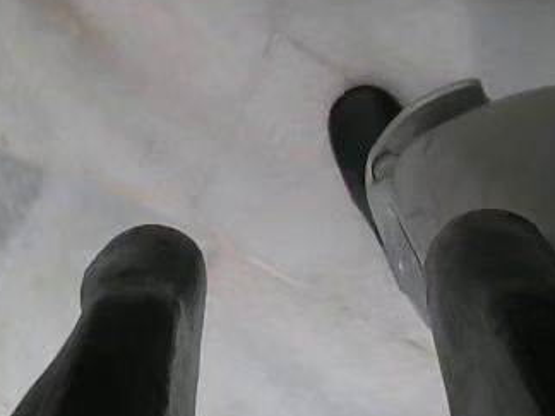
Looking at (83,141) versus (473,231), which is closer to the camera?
(473,231)

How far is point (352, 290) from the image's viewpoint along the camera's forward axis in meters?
0.57

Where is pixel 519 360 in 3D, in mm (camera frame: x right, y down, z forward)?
(24, 15, 70)

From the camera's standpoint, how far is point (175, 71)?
55.6 cm

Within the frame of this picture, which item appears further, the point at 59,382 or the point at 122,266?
the point at 122,266

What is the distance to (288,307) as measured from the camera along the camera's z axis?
1.909 feet

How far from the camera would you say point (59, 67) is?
56.5 centimetres

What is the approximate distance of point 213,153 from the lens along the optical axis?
0.56 m

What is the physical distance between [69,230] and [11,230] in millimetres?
53

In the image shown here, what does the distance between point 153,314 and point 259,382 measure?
0.54m

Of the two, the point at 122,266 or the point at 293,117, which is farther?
the point at 293,117

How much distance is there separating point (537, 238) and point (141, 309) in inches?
2.00

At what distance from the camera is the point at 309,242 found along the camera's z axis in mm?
570

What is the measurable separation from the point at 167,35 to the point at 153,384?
515mm

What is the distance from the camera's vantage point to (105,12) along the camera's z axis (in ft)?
1.81

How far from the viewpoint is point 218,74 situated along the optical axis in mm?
554

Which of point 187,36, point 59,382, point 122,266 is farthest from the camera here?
point 187,36

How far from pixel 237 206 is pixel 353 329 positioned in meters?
0.14

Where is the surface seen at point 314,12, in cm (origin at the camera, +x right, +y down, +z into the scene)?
(2.8, -15.1, 53.6)

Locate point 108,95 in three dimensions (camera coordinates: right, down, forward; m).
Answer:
(-0.138, -0.093, 0.565)

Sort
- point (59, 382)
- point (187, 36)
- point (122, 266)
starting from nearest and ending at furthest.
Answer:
point (59, 382) → point (122, 266) → point (187, 36)

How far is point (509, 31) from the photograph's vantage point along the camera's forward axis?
52.1 centimetres

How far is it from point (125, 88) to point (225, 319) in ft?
0.69
